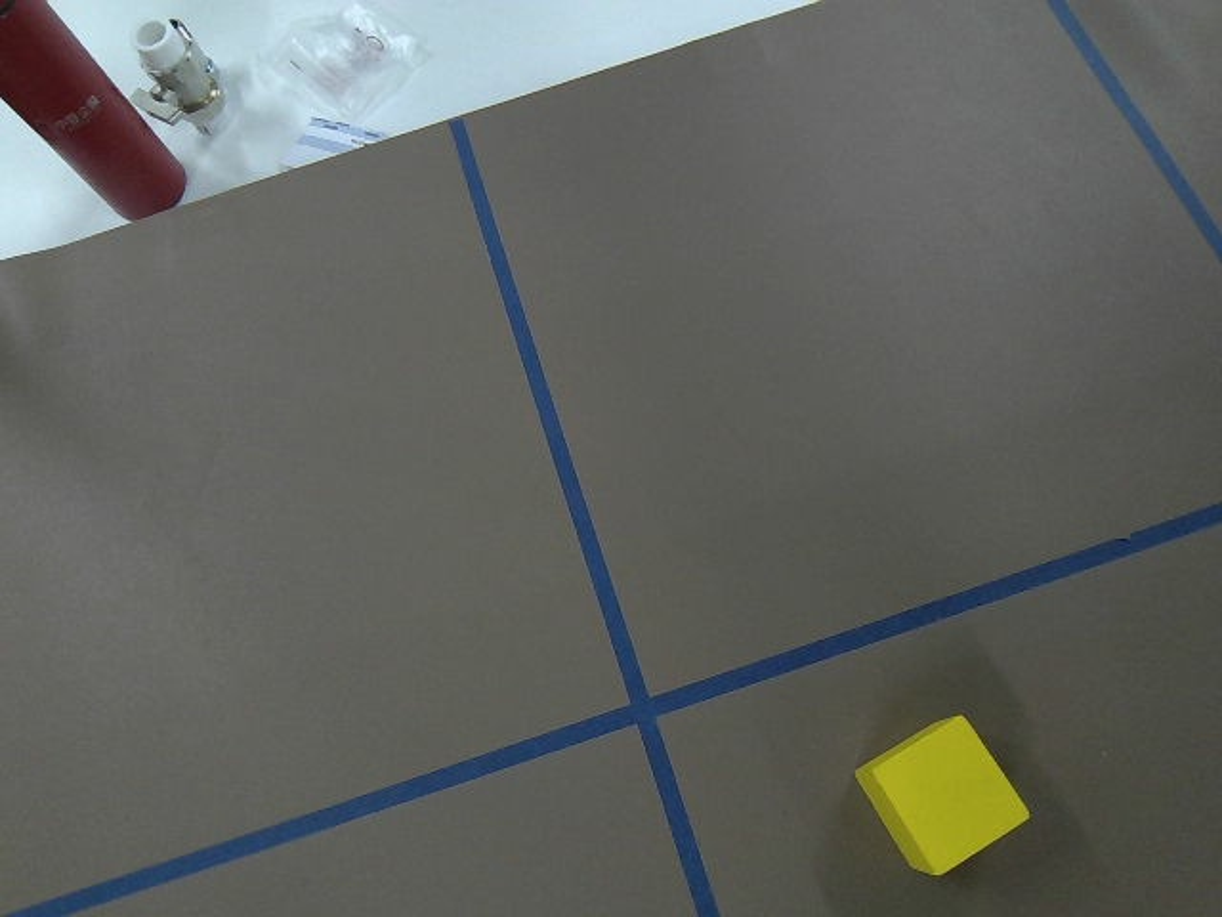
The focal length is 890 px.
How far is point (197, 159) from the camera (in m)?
0.713
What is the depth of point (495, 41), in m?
0.715
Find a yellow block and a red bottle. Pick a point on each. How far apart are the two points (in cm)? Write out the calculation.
Yellow block: pixel (942, 791), depth ≈ 39.0 cm
Red bottle: pixel (84, 121), depth ≈ 61.4 cm
Gap across the image ≈ 63.9 cm
Depth gap = 61.4 - 39.0 = 22.4 cm
Straight-line distance = √(gap across the image² + depth gap²) = √(63.9² + 22.4²) = 67.7 cm
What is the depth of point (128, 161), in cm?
65.5
